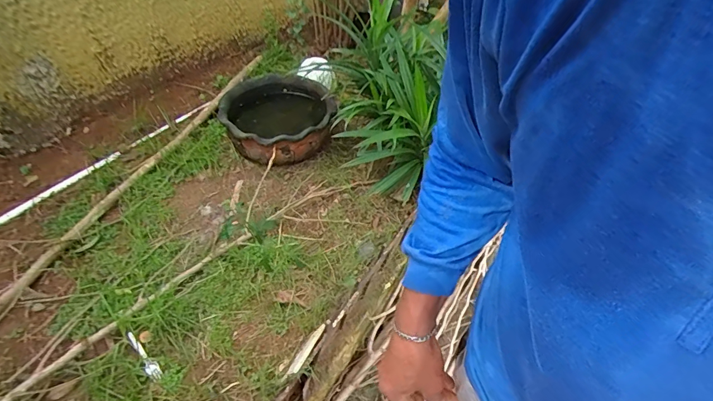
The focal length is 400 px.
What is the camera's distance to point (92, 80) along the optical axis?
5.759ft

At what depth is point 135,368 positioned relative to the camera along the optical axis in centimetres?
92.2

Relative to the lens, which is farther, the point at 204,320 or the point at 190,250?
the point at 190,250

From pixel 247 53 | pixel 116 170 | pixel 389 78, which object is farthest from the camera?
pixel 247 53

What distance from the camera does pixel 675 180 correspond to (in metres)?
0.164

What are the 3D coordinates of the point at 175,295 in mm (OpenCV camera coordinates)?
(-473, 248, 1043)

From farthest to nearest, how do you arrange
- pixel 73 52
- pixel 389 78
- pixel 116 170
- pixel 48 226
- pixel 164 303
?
pixel 73 52, pixel 116 170, pixel 48 226, pixel 389 78, pixel 164 303

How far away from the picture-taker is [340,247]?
1.214 meters

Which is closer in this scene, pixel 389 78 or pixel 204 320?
pixel 204 320

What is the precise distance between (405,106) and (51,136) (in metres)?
1.464

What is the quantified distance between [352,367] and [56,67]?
1.664 metres

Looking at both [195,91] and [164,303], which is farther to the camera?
[195,91]

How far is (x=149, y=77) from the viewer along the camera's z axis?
1959 millimetres

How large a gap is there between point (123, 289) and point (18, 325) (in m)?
0.266

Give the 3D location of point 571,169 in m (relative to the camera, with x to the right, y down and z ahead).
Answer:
(0.116, -0.017, 0.216)

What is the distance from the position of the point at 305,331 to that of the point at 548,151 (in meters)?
0.887

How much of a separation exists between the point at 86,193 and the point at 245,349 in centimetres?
89.4

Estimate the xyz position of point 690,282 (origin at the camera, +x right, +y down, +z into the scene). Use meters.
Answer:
(0.144, 0.035, 0.173)

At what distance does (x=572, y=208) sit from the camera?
225 millimetres

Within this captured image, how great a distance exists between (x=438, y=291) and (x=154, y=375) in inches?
31.24

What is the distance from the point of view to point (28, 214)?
130.7 cm

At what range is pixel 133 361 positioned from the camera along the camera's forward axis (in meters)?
0.936

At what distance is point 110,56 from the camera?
71.51 inches
